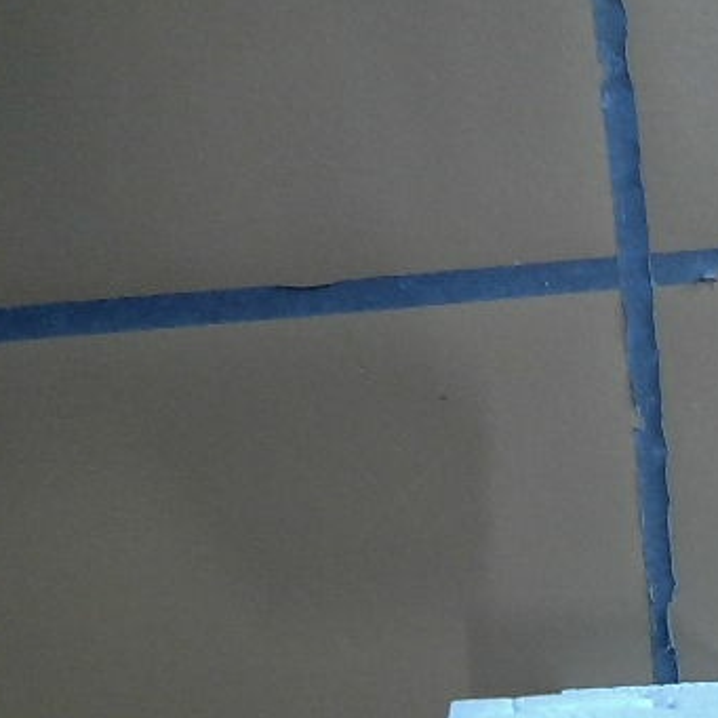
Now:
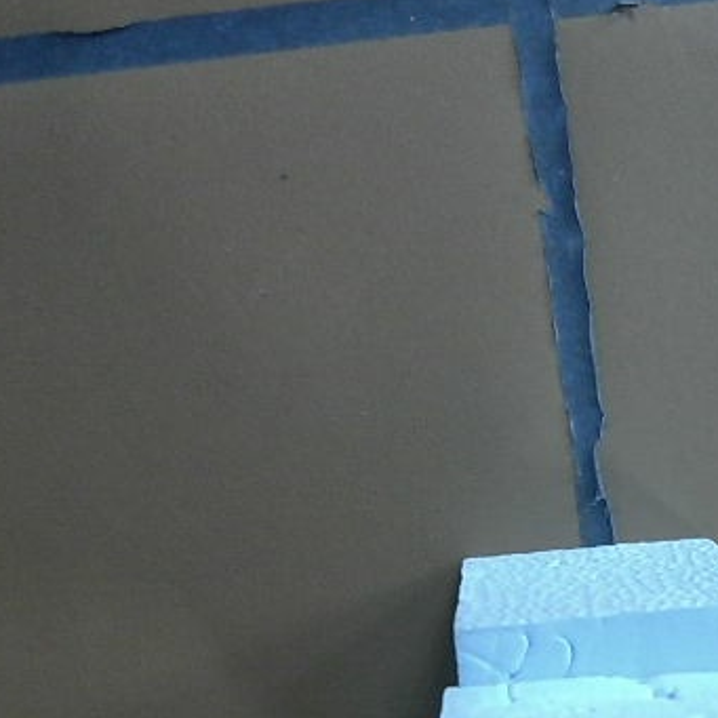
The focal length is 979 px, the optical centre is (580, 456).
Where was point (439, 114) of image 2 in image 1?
[562, 354]
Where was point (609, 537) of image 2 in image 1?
[675, 677]
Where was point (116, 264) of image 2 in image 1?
[314, 458]
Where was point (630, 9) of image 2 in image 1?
[711, 281]
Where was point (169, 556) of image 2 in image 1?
[339, 680]
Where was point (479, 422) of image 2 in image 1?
[580, 585]
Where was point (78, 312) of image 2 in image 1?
[283, 493]
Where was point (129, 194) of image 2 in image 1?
[327, 407]
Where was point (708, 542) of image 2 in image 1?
out of view
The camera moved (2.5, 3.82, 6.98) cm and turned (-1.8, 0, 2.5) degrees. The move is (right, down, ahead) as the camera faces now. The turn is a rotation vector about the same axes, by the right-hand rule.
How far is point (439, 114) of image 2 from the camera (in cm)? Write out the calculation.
Same point in image 1: (562, 354)
Lens distortion: small
With the camera's turn undone = (562, 354) rotated by (1.8, 0, -2.5) degrees = (557, 324)
Shift in y = 324 - 114 = 210 px
Pixels from centre = 324 - 456 = -132 px
Depth = (focal length * move down - pixels from centre * move ahead) / shift = (979 * 3.82 - (-132) * 6.98) / 210 = (3739.78 - (-921.36)) / 210 = 4661.14 / 210 = 22.2 cm
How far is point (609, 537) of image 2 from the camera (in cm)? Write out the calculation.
Same point in image 1: (675, 677)
Lens distortion: small
With the camera's turn undone = (675, 677) rotated by (1.8, 0, -2.5) degrees = (683, 641)
Shift in y = 641 - 537 = 104 px
Pixels from centre = 641 - 456 = 185 px
Depth = (focal length * move down - pixels from centre * move ahead) / shift = (979 * 3.82 - 185 * 6.98) / 104 = (3739.78 - 1291.3) / 104 = 2448.48 / 104 = 23.5 cm
